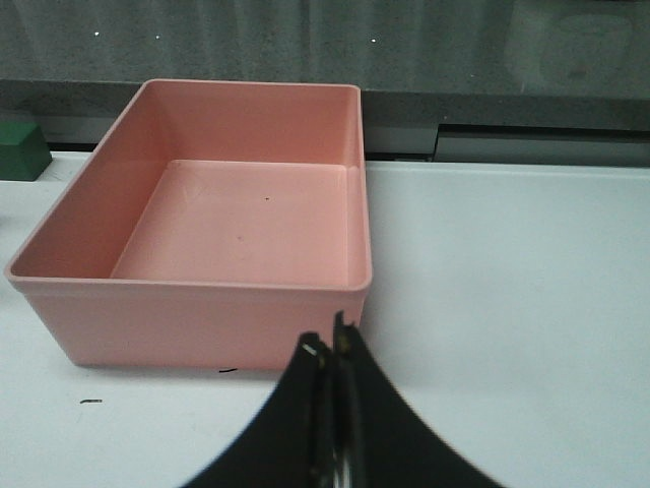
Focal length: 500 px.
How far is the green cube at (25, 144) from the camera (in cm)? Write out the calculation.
Physical span ≈ 6.7 cm
Edge pixels: (25, 122), (25, 180)
Span in the image = 180 − 122 = 58 px
Depth = focal length × physical span ÷ span in the image = 500 × 6.7 ÷ 58 = 57.8 cm
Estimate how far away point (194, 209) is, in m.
0.537
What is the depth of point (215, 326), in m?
0.346
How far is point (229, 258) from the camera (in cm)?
48.0
